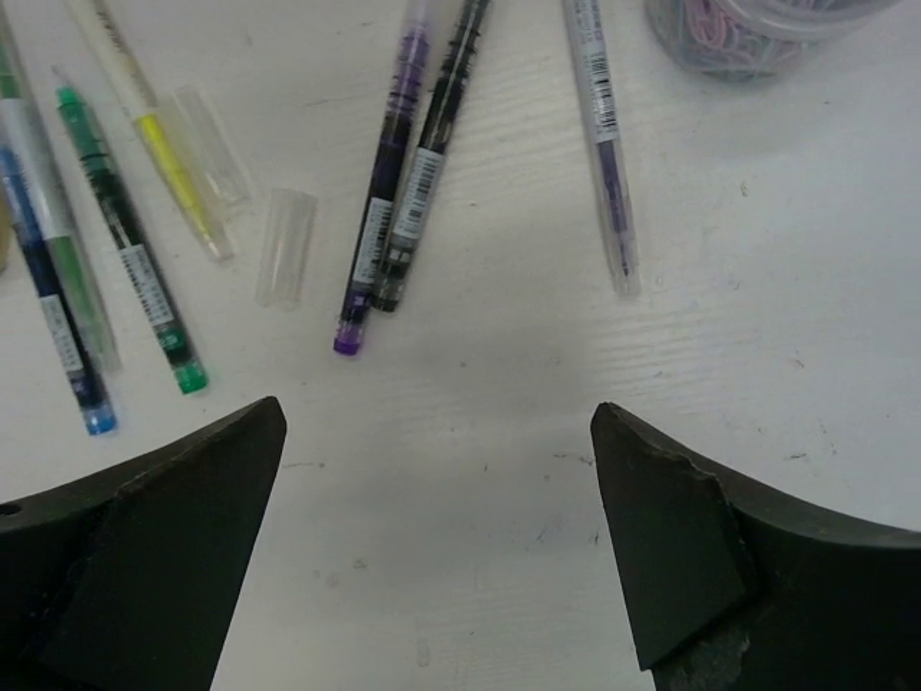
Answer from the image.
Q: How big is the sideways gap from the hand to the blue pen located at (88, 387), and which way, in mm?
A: Left 143 mm
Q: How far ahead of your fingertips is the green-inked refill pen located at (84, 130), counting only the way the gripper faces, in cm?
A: 10.6 cm
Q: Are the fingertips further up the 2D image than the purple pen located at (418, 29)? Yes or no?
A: No
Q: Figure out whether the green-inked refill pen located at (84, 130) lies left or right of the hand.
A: Left
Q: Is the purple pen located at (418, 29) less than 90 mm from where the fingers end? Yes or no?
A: No
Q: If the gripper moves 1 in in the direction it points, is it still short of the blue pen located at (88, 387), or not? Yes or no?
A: Yes
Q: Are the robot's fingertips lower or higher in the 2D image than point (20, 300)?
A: Lower
